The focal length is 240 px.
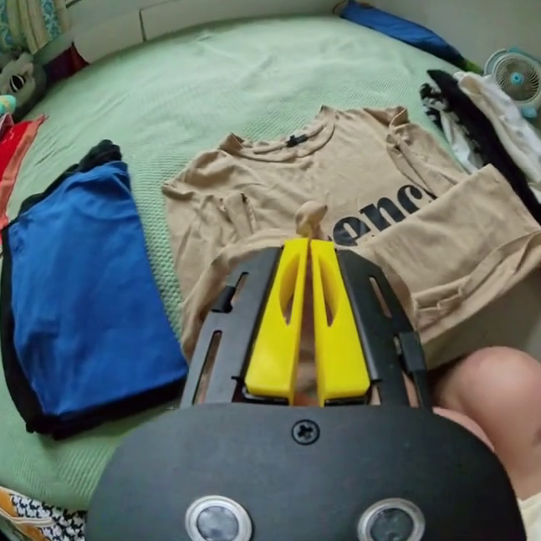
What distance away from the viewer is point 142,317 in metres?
0.200

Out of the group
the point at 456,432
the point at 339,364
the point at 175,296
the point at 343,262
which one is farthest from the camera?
the point at 175,296

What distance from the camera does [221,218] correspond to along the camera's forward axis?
0.252 m

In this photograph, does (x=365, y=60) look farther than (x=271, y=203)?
Yes

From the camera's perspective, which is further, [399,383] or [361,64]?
[361,64]

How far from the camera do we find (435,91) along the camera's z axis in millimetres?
256

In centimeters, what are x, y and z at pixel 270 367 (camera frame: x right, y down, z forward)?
(-0.1, 3.0, 7.0)

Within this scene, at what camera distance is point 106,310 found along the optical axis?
0.196 metres

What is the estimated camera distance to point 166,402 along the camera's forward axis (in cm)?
19.8

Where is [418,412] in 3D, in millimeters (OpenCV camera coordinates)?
(36, 38, 47)

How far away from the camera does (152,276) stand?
0.707 ft

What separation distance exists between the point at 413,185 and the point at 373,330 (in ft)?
0.915

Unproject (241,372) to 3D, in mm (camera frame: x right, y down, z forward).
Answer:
(-10, 31, 69)

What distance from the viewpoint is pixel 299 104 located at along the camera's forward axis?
331mm

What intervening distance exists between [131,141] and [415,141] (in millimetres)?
451

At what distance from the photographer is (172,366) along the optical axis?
0.629 feet

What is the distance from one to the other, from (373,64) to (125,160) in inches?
23.91

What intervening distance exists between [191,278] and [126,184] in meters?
0.135

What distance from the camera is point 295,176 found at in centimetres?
27.4

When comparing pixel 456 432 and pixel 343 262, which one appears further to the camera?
pixel 343 262

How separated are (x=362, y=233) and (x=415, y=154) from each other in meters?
0.175

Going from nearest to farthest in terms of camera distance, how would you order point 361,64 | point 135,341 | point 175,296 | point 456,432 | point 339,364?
point 456,432 < point 339,364 < point 135,341 < point 175,296 < point 361,64

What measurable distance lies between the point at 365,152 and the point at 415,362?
30.5 cm
